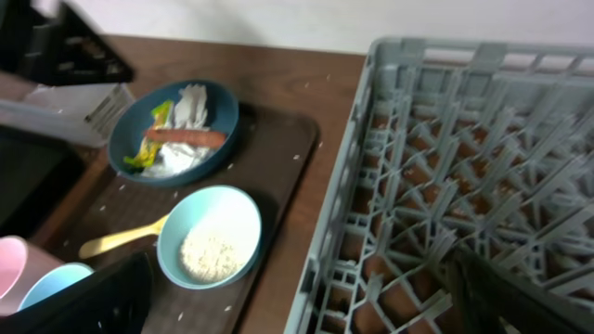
> Quick one: in the image, is the dark brown serving tray at 263,168 right of the small pink cup at 25,263 or left of it?
Right
> Along the horizontal axis of the image, is the grey pegged dishwasher rack at 465,165 left or right of the small pink cup at 25,263?
Right
> Horizontally in the photo, is the path from the dark brown serving tray at 263,168 to the yellow spoon at 104,244 to the right or to the left?
Left
